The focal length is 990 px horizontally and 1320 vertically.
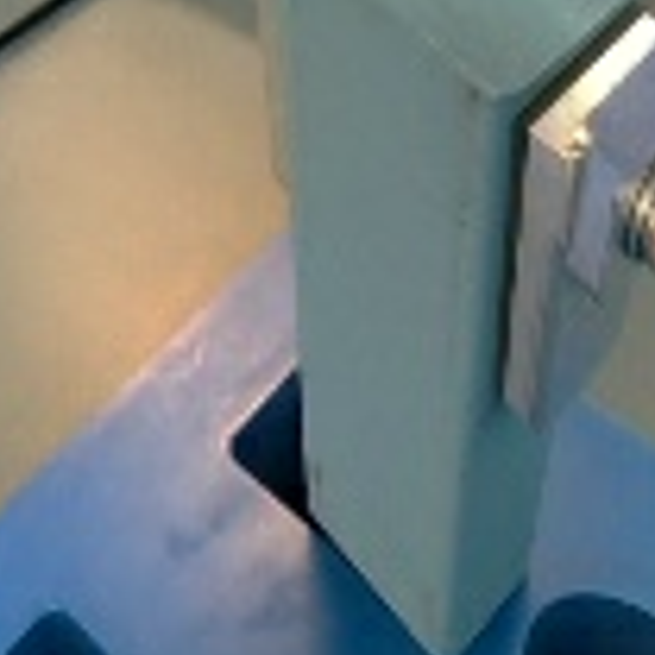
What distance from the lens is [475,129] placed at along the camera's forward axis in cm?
10.9

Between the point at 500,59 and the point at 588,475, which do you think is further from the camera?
the point at 588,475

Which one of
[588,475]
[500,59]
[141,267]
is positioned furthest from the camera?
[141,267]

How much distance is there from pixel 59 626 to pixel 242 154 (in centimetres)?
18.2

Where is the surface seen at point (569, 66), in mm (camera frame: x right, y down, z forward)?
(27, -22, 109)

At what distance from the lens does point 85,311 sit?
30.9 cm

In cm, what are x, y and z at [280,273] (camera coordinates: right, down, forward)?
(-1.1, -0.9, 24.2)

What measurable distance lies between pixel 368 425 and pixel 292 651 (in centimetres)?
4.4

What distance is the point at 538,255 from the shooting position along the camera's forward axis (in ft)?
0.38

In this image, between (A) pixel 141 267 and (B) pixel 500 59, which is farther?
(A) pixel 141 267

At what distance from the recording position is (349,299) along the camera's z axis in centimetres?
14.6

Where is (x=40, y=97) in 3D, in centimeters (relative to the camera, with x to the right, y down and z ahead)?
(-10.4, -6.2, 37.0)

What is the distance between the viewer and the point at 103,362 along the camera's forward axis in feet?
0.97

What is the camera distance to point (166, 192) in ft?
1.11

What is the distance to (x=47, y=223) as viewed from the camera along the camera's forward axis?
0.33m

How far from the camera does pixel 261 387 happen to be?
221 millimetres

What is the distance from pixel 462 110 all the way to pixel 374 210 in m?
0.03

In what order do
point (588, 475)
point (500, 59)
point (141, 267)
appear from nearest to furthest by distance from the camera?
point (500, 59) < point (588, 475) < point (141, 267)

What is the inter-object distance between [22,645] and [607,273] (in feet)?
0.42

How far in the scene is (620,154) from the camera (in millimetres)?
105

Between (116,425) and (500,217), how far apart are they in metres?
0.12

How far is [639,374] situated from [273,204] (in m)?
0.13
